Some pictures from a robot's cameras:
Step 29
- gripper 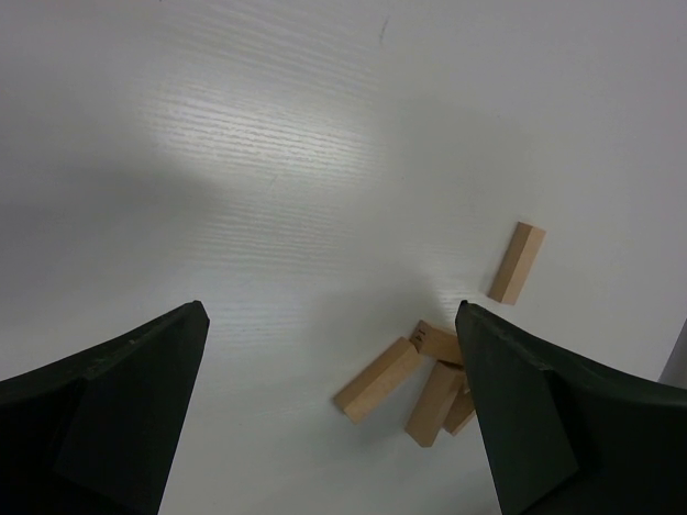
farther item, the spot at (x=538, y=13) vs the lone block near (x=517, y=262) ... The lone block near (x=517, y=262).
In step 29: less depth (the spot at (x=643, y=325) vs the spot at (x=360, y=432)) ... The spot at (x=360, y=432).
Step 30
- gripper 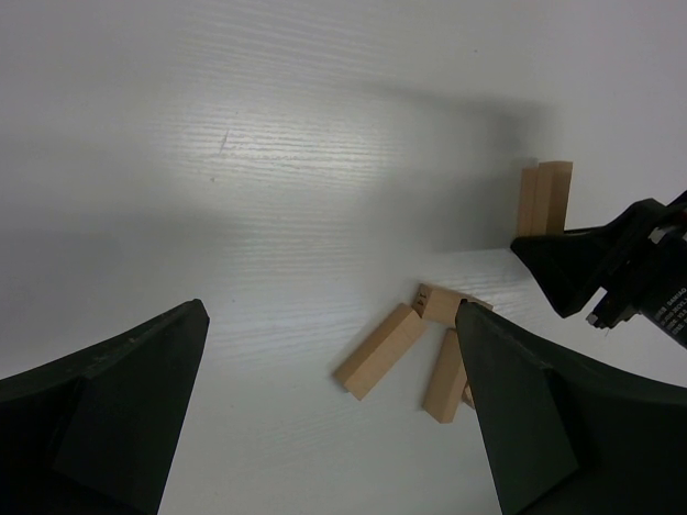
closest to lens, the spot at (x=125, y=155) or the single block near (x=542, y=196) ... The spot at (x=125, y=155).
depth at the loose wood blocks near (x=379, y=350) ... 12.2 inches.
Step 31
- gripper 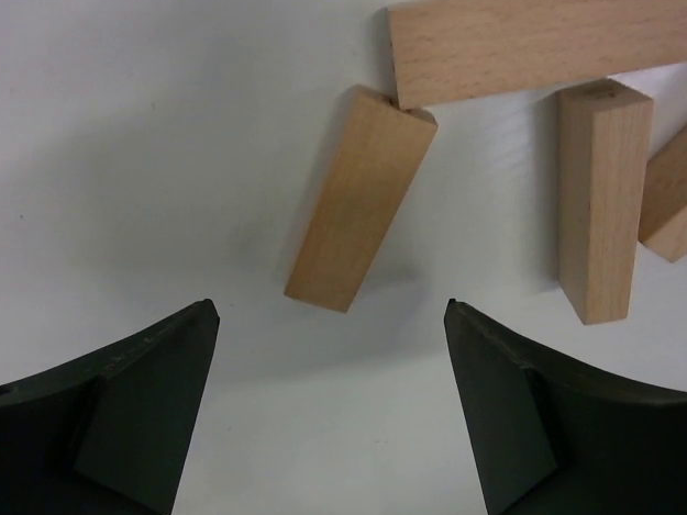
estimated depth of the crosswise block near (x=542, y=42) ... 4.2 inches.
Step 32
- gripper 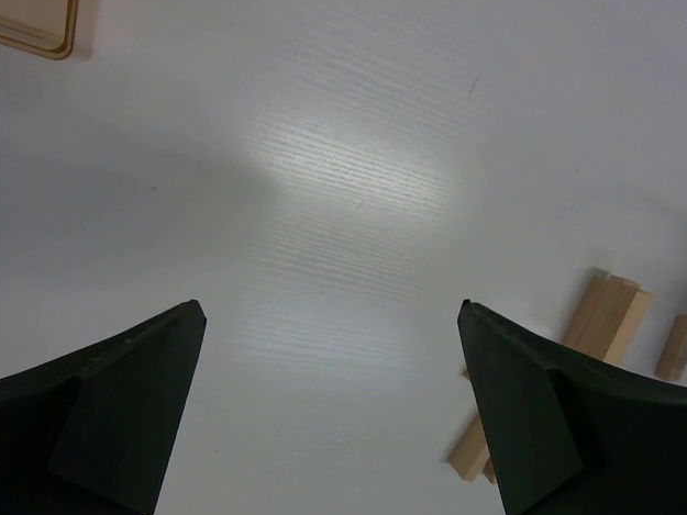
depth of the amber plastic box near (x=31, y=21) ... 7.9 inches.
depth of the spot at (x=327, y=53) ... 9.8 inches.
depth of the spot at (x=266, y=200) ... 10.4 inches.
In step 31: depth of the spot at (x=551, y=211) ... 5.8 inches.
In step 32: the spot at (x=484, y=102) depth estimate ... 11.6 inches.
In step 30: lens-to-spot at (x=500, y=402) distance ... 4.1 inches.
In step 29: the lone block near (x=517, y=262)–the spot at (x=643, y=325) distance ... 15.8 inches.
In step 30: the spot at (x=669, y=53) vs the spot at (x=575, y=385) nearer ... The spot at (x=575, y=385).
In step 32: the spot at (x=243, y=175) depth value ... 10.1 inches.
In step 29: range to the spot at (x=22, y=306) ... 7.9 inches.
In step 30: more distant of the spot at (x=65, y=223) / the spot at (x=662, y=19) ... The spot at (x=662, y=19).
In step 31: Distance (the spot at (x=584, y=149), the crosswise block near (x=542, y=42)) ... 1.2 inches.
